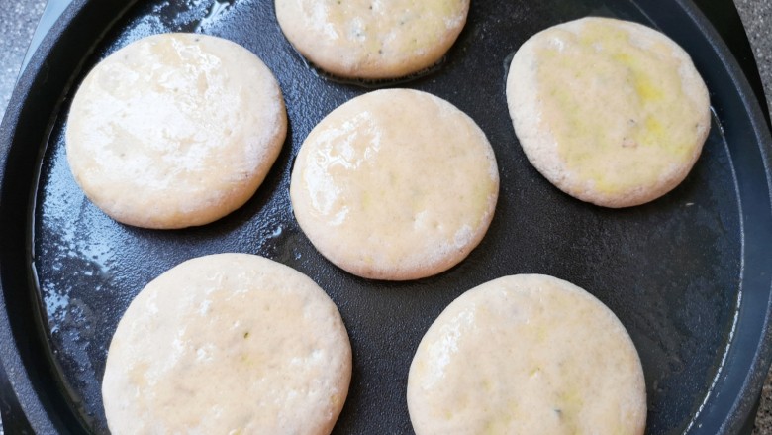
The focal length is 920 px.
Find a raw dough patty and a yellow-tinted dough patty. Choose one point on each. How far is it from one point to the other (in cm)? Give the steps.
Raw dough patty: pixel (175, 131), depth ≈ 38.6 cm
Yellow-tinted dough patty: pixel (395, 184), depth ≈ 38.3 cm
Offset in the image plane ≈ 9.5 cm
Depth offset = 38.6 - 38.3 = 0.3 cm
Distance = √(offset in the image plane² + depth offset²) = √(9.5² + 0.3²) = 9.5 cm
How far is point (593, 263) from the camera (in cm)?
39.5
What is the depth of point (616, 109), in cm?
40.0
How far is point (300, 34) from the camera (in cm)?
40.4
